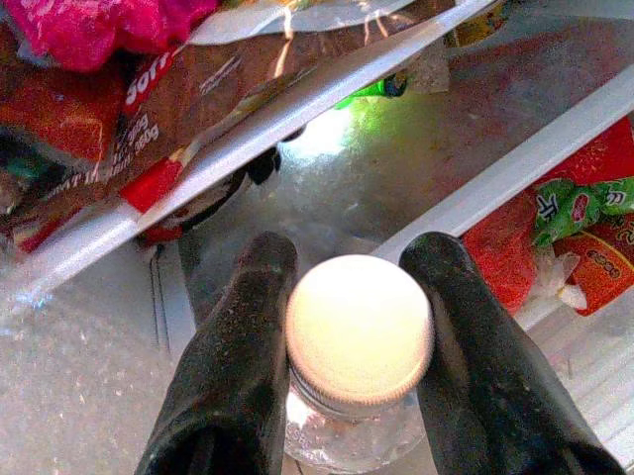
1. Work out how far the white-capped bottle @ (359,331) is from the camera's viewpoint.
The scene depth at the white-capped bottle @ (359,331) is 75 mm.
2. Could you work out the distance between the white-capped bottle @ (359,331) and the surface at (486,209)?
Straight-line distance, the white-capped bottle @ (359,331) to the surface at (486,209): 203 mm.
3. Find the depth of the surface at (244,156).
Along the camera's viewing axis, the surface at (244,156) is 153 mm out.
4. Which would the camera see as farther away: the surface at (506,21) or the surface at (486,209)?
Between the surface at (506,21) and the surface at (486,209), the greater distance from the camera belongs to the surface at (506,21).
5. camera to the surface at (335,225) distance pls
The distance from the camera to the surface at (335,225) is 358 mm.
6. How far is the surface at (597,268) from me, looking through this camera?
The camera is separated from the surface at (597,268) by 349 mm.
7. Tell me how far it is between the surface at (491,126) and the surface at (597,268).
As the crow flies, the surface at (491,126) to the surface at (597,268) is 161 mm.
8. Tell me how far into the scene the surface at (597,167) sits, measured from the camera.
Seen from the camera, the surface at (597,167) lies at a depth of 310 mm.
